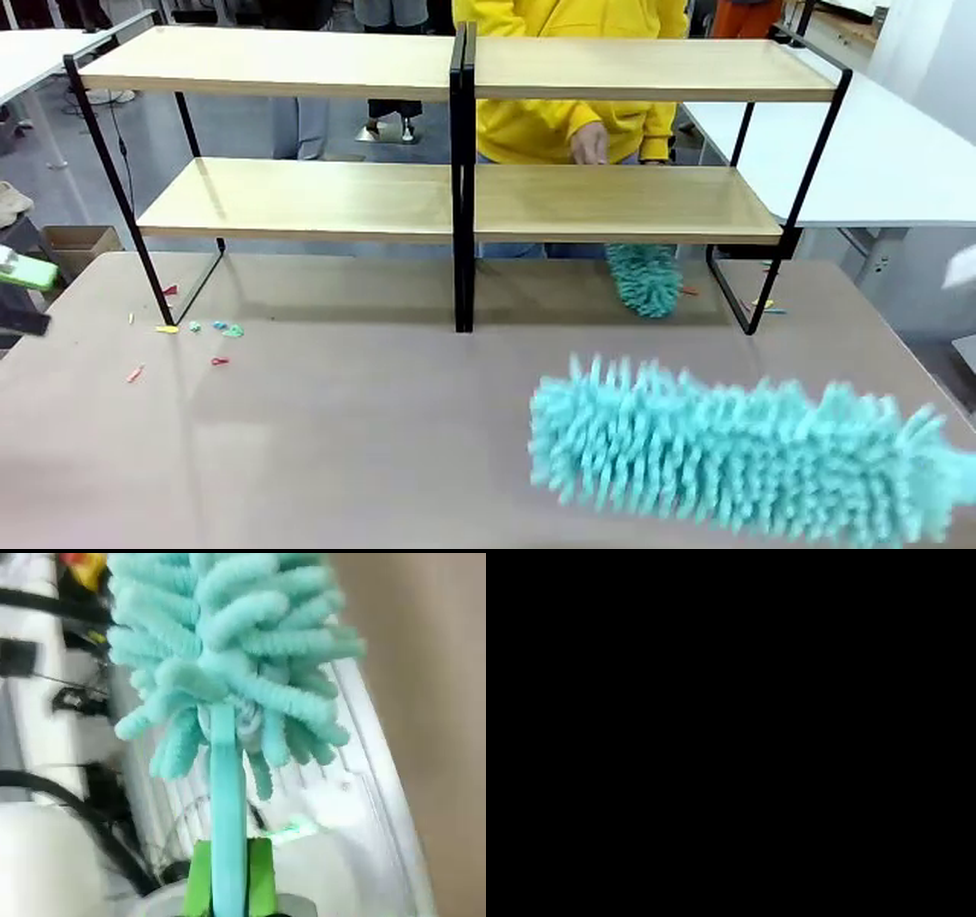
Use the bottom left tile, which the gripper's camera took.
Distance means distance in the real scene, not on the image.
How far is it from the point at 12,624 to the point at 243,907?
39.21 inches

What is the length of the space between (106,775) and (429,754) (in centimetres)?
59.4

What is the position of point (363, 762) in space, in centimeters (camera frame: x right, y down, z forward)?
(12.5, 2.8, 44.3)

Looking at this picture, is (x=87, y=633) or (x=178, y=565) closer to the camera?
(x=178, y=565)

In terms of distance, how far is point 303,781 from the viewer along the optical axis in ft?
1.634

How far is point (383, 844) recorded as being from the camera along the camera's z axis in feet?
1.382

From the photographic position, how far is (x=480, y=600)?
0.852ft

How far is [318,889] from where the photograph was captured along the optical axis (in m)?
0.444

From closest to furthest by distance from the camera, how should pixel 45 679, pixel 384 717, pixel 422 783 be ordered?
pixel 422 783, pixel 384 717, pixel 45 679

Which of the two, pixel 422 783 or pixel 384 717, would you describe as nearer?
pixel 422 783

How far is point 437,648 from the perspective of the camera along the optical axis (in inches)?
11.06

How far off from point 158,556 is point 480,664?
0.232 m

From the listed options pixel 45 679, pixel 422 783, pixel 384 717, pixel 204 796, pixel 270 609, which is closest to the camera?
pixel 270 609

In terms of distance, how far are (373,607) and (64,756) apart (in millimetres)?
574

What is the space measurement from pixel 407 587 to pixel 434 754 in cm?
12.4

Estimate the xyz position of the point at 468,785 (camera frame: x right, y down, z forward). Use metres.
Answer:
(0.151, 0.032, 0.263)

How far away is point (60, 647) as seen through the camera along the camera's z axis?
2.489 feet

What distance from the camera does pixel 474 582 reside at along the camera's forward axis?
0.860ft

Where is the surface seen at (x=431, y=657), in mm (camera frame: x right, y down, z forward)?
(132, -55, 284)

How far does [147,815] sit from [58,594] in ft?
1.624

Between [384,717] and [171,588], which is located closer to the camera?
[171,588]

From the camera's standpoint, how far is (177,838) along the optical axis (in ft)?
2.193

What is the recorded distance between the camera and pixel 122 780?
2.490ft
